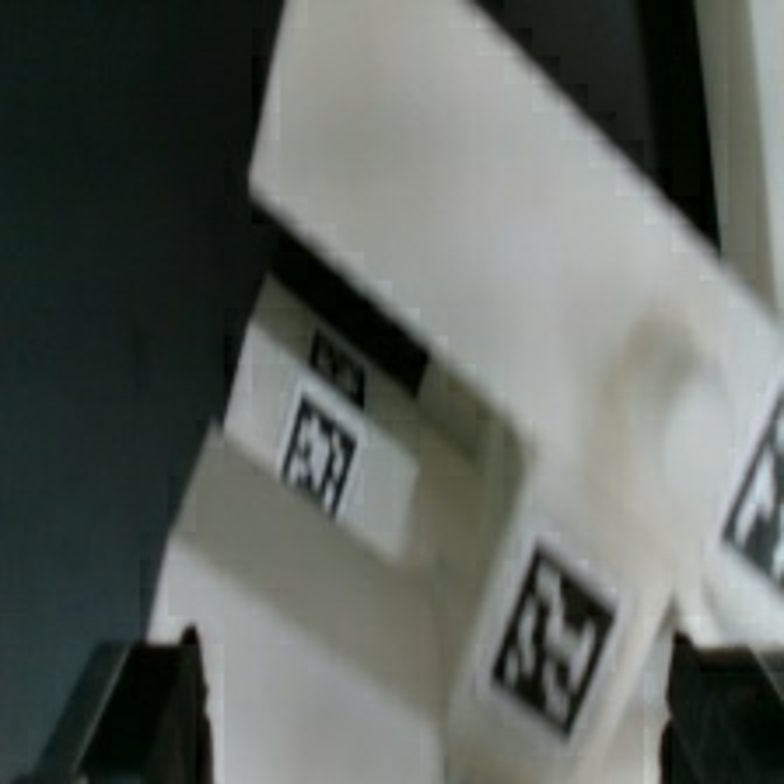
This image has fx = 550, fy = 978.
Wider than 4 cm? I mean the square tag at [554, 642]. -> No
Estimate the camera's range to the square tag at [554, 642]. -> Measured from the camera, the square tag at [554, 642] is 11.3 cm away.
